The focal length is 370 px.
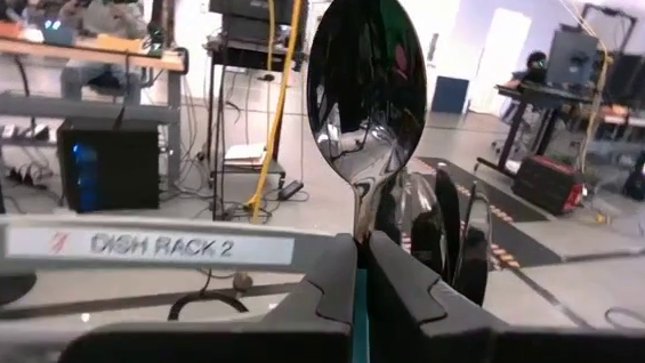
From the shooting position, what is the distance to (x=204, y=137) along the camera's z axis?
9.233 feet

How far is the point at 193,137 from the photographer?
2.82m

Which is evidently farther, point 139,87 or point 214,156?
point 214,156

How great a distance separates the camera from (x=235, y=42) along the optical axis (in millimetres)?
2275

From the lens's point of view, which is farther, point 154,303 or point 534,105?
point 534,105

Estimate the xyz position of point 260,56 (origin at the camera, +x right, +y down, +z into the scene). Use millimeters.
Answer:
(-395, -801, 2364)

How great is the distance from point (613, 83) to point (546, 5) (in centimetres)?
164.4

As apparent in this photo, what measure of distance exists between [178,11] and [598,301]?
3.33 meters

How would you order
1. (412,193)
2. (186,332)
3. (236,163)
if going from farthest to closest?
(236,163), (412,193), (186,332)

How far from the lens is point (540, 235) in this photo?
2667 millimetres

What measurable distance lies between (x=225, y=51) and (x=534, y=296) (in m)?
2.29

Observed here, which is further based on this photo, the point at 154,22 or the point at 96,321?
the point at 154,22

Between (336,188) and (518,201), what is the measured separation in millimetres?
1684

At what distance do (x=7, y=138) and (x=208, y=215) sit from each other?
4.039 feet

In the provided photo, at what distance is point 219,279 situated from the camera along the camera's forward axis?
170.0cm

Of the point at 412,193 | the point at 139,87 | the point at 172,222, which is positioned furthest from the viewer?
the point at 139,87

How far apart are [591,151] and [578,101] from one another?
0.69 meters

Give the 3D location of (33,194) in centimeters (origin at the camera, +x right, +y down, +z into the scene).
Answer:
(-164.4, 7.4, 208.5)

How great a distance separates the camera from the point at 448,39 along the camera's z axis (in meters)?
4.92

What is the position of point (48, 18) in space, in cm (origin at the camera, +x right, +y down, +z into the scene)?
(-150.7, -89.5, 201.5)

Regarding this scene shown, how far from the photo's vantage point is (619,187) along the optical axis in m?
3.78

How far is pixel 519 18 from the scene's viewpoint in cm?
473.6

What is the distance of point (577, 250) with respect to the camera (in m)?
2.55
